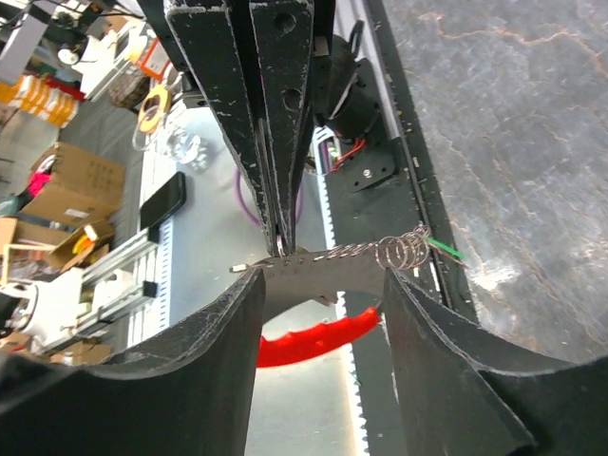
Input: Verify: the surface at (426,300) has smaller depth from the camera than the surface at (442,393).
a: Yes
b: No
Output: b
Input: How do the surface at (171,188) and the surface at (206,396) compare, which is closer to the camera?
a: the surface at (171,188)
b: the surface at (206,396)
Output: b
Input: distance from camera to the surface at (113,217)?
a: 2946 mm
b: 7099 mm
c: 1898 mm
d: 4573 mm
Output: a
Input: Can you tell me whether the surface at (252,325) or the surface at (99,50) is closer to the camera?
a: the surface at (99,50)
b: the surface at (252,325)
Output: b
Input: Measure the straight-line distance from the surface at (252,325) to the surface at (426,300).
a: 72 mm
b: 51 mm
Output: b
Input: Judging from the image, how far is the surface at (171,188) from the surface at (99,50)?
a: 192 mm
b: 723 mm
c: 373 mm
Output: b
